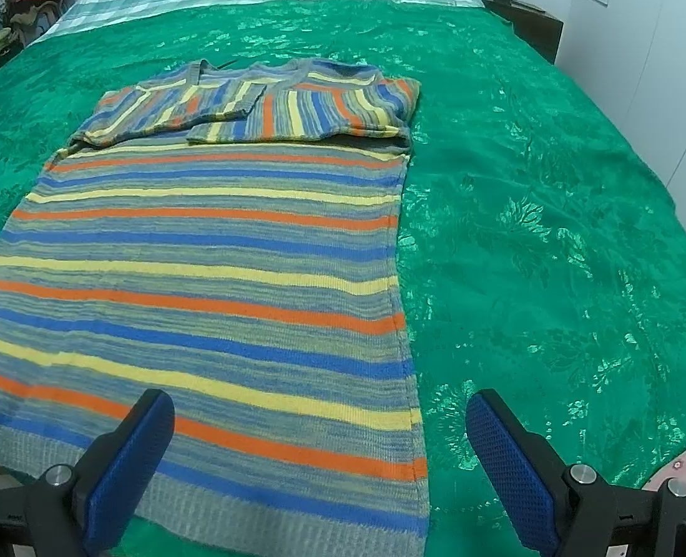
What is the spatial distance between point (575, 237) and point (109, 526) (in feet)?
1.075

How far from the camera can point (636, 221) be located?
0.283 meters

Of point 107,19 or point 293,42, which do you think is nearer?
point 293,42

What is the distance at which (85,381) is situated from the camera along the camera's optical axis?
0.188 m

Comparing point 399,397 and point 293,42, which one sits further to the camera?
point 293,42

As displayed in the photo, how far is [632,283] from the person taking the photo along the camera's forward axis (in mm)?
237

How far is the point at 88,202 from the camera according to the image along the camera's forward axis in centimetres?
28.8

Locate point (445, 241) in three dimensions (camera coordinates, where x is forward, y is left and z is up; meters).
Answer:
(0.266, -0.072, 0.026)

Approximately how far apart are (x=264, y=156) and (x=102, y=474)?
12.00 inches

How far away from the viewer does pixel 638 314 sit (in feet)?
0.716

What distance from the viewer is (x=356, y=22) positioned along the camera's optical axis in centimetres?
68.5

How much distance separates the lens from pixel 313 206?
0.286m

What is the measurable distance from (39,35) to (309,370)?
2.553 metres

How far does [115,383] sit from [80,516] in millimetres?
155

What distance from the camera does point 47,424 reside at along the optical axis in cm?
16.8

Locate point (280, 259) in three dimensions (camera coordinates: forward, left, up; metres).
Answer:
(0.252, 0.041, 0.013)

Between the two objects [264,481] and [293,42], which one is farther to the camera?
[293,42]

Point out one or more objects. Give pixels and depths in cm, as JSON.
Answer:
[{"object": "sweater", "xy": [213, 283], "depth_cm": 23.7}]
